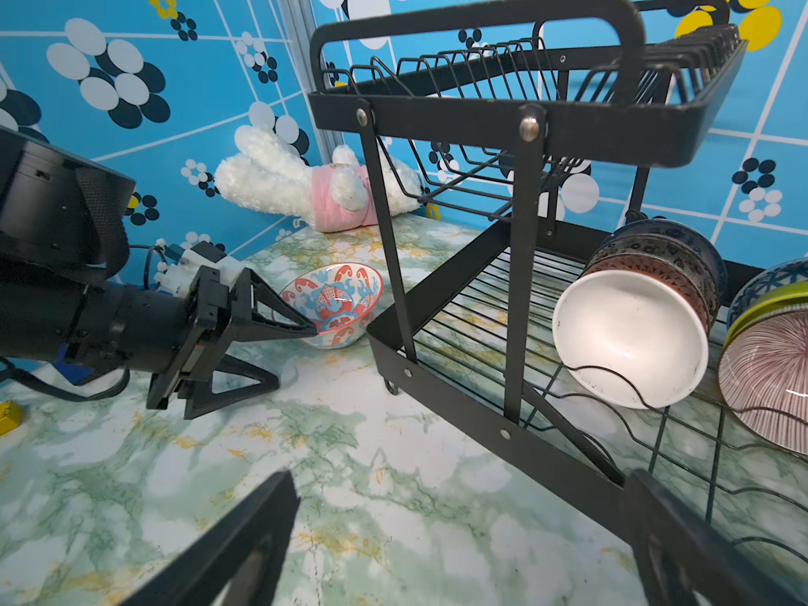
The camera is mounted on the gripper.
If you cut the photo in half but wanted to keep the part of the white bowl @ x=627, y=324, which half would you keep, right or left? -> right
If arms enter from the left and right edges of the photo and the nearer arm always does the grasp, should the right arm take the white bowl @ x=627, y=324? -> yes
